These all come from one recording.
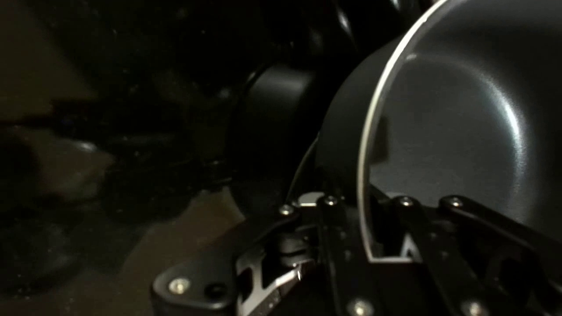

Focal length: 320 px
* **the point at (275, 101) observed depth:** 20 cm
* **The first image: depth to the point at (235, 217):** 20 cm
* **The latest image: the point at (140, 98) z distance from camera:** 17 cm
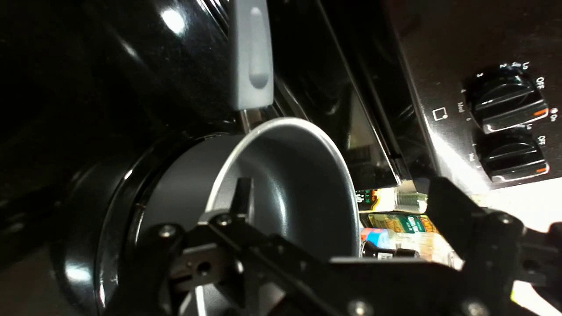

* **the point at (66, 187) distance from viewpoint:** 20 cm
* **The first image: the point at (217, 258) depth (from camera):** 9 cm
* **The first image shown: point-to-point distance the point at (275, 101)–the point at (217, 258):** 13 cm
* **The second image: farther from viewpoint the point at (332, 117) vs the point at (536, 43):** the point at (332, 117)
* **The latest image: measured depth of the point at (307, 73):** 35 cm
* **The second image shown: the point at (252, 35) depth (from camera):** 21 cm
